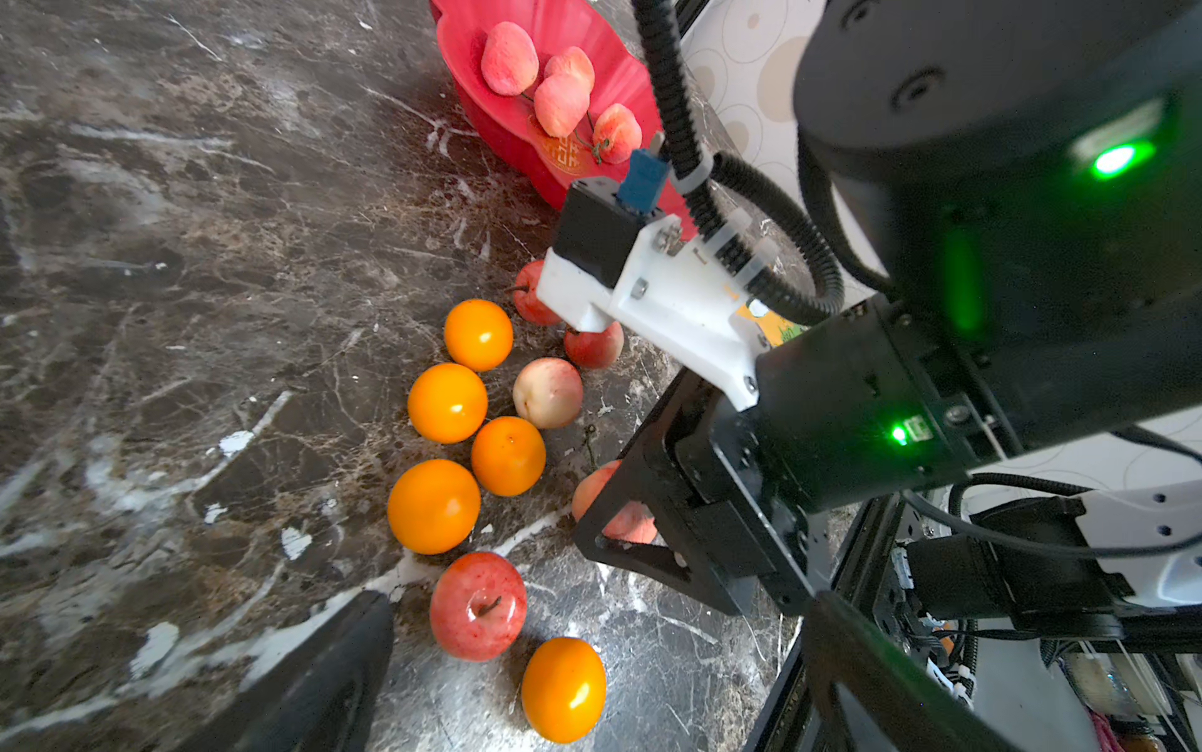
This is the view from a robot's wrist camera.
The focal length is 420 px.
Query: Measure the width of one of the loose oranges from the image. (Unit: cm)
Result: around 3.3 cm
Query: How far back from the lens is the loose oranges in cm?
Result: around 17.5 cm
